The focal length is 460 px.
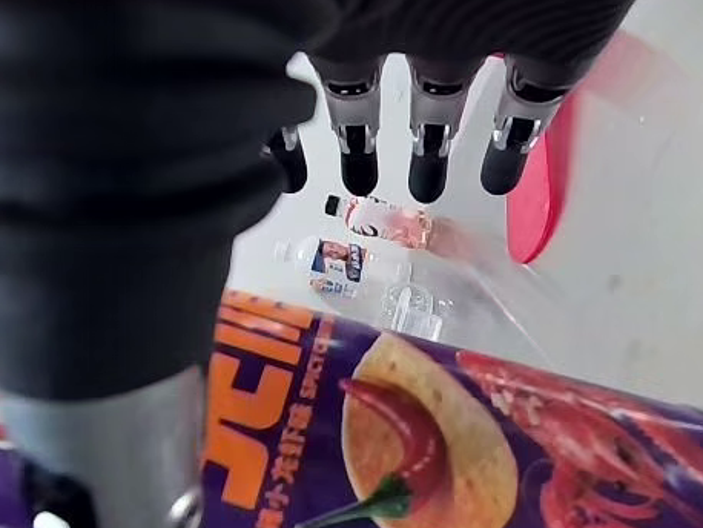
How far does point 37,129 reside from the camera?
0.04 metres

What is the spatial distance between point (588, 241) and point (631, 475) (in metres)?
0.19

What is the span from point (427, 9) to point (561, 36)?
2.6cm

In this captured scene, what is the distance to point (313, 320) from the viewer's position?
0.369 feet

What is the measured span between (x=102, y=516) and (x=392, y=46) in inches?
3.58

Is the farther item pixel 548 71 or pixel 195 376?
pixel 548 71

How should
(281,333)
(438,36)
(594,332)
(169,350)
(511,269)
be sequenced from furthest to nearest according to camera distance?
(511,269) → (594,332) → (281,333) → (438,36) → (169,350)

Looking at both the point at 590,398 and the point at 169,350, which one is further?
the point at 590,398

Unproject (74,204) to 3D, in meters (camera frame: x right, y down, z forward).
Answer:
(-0.028, -0.006, 0.048)

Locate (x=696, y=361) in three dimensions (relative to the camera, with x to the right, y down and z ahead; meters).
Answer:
(0.130, 0.037, 0.175)

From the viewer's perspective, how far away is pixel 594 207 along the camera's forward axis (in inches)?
10.57

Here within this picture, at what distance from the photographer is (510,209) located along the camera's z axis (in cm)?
39.2

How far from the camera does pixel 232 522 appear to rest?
9.4 cm

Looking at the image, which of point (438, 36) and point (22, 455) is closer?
point (22, 455)

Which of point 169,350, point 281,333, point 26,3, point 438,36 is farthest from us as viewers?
point 281,333

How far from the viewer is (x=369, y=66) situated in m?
0.12

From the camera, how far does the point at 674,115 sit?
0.22 meters

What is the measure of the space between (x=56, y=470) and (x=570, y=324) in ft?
0.87

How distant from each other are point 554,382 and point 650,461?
26 mm

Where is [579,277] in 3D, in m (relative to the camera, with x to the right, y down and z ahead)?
(0.132, 0.008, 0.270)

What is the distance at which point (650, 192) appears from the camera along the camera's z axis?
0.738 ft

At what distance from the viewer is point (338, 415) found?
0.10 metres
